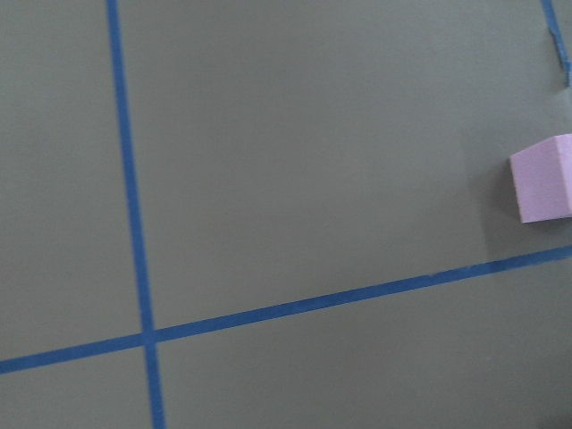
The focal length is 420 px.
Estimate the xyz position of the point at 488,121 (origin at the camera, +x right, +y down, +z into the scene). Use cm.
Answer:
(18.1, -8.6, 37.2)

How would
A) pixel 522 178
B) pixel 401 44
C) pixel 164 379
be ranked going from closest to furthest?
pixel 164 379
pixel 522 178
pixel 401 44

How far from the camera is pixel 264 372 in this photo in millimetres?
333

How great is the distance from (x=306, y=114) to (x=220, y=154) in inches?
3.24

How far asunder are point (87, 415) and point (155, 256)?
132mm

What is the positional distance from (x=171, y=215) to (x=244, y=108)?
0.366ft

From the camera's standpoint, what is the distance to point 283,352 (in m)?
0.336

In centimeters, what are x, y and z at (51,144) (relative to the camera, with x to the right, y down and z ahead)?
(-19.7, -6.1, 34.8)

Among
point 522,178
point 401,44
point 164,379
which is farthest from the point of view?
point 401,44

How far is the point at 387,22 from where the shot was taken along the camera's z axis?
38.0 cm

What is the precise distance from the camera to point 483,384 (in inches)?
13.39

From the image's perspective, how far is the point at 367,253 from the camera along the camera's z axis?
1.149 feet

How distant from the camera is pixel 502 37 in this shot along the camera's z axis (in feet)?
1.258

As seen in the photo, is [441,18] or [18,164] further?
[441,18]

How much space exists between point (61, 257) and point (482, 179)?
0.361 metres

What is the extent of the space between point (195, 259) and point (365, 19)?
264 mm

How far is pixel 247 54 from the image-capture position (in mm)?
368

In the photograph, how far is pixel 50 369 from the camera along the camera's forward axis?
0.324m

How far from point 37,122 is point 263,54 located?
20.1 cm

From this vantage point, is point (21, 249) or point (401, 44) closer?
point (21, 249)

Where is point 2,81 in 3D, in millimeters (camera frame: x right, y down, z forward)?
(-243, -115, 353)

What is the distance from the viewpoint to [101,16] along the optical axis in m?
0.365

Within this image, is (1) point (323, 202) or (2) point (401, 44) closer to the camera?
(1) point (323, 202)
